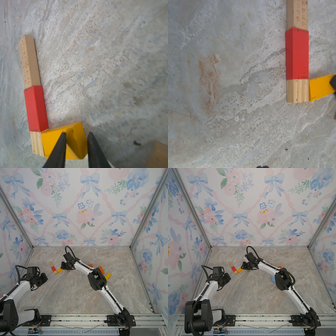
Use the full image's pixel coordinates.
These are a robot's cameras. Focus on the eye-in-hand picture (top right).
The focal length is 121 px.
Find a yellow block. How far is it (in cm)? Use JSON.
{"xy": [319, 87], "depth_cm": 18.3}
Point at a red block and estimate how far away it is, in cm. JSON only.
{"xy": [297, 54], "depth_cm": 15.7}
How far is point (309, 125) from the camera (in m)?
0.20
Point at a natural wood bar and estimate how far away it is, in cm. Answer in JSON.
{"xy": [297, 8], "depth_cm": 15.1}
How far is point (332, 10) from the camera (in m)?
0.21
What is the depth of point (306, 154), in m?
0.20
